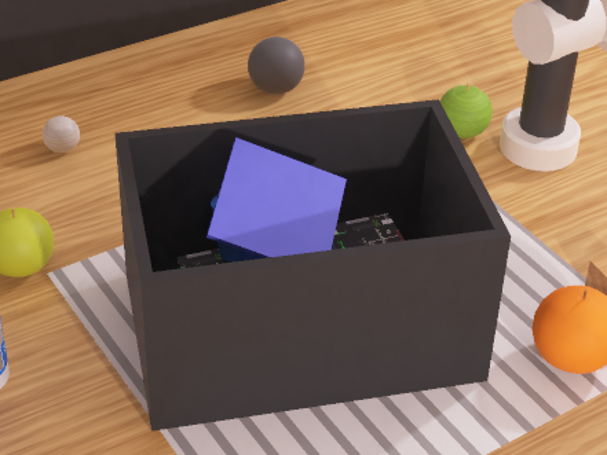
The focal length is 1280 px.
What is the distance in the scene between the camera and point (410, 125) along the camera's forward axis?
1.184 meters

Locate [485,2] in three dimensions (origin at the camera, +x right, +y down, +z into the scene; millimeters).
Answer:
(239, -296, 1665)

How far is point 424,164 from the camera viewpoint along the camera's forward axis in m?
1.217

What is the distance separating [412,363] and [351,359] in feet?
0.187

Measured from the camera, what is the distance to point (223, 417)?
1.099 m

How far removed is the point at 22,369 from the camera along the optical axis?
1143 millimetres

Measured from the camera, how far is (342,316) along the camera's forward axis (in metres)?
1.052

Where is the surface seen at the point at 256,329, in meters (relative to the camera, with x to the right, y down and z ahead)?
(-0.038, 0.082, 1.040)

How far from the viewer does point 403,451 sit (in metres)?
1.080

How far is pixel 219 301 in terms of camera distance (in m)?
1.012

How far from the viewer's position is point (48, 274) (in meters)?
1.239

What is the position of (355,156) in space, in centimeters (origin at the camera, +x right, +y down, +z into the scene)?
(4.9, -6.7, 119.3)

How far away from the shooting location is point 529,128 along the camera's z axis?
1.373 m
